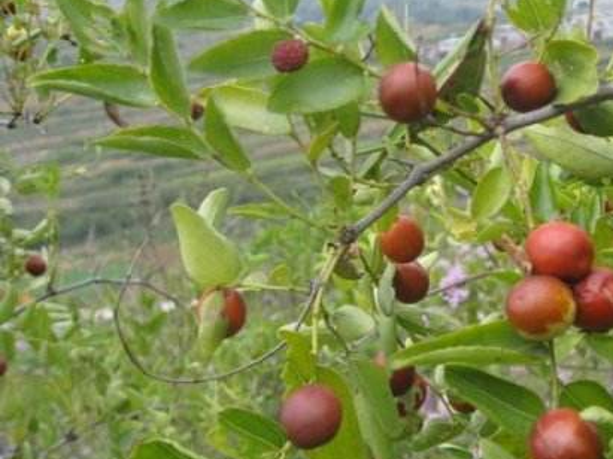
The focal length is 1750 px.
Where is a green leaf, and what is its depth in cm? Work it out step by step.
Pixel: (473, 347)
Edges: (394, 355), (542, 344)
Span in the image = √((542 - 394)² + (355 - 344)²) = 148 px
Physical span ≈ 3.8 cm
Depth = focal length · physical span / span in the image = 1750 · 3.8 / 148 = 44.9 cm
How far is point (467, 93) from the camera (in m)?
0.491
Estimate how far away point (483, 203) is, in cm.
50.0
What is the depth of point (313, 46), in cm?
49.0
